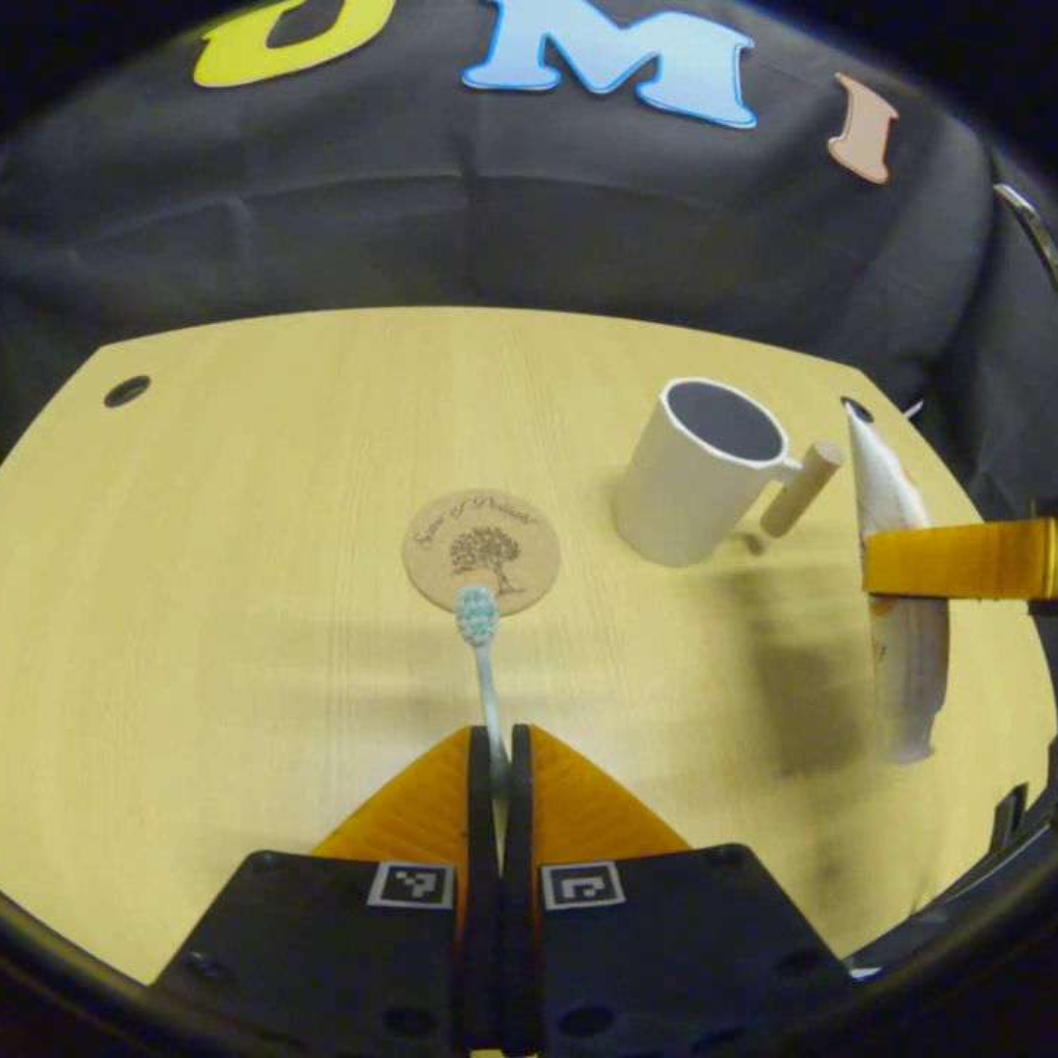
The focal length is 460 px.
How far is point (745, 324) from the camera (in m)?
0.64
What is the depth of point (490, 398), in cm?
38.8
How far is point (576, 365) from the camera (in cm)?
44.3
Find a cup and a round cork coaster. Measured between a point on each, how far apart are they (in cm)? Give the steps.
Cup: at (711, 457), depth ≈ 21.9 cm
Round cork coaster: at (482, 541), depth ≈ 28.4 cm
Gap in the image plane ≈ 13.0 cm
Depth gap = 28.4 - 21.9 = 6.5 cm
Distance = √(gap in the image plane² + depth gap²) = √(13.0² + 6.5²) = 14.5 cm
